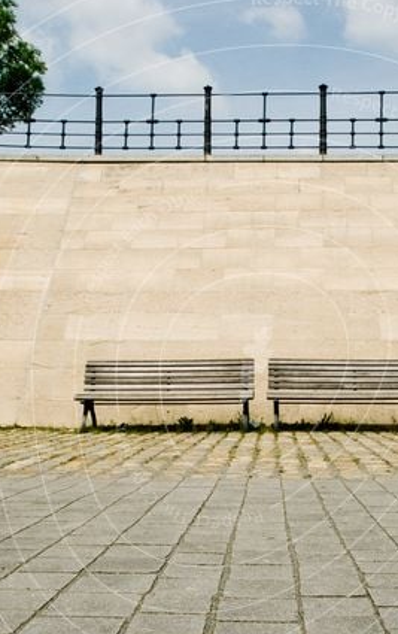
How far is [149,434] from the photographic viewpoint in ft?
37.6

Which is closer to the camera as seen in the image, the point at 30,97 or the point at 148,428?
the point at 148,428

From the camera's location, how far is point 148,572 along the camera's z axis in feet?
13.2

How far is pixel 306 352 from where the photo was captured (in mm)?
12607

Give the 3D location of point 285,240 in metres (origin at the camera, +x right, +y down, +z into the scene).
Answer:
(1.44, -1.24, 13.74)

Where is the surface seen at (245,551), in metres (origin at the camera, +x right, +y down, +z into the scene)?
(0.25, 1.29, 4.43)

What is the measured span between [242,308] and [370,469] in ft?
19.0

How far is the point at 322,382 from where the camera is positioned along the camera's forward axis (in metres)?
11.7

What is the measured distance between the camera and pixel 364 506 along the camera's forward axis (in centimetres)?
575

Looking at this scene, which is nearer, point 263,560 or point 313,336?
point 263,560

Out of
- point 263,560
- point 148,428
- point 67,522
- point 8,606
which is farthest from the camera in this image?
point 148,428

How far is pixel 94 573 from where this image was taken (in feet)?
13.1

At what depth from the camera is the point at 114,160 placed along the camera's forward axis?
15610 millimetres

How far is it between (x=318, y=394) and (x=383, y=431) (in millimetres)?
1075

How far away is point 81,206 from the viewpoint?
14.8 m

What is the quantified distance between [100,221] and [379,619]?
11.9 m

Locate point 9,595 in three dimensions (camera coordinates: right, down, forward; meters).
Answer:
(-0.85, 1.25, 3.63)

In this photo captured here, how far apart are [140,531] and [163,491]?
5.10 ft

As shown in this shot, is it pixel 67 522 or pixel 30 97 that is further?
pixel 30 97

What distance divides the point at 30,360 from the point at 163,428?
2.40 m

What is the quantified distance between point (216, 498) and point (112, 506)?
81cm

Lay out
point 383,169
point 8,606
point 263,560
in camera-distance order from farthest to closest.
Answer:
point 383,169
point 263,560
point 8,606

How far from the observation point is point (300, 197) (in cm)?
1443
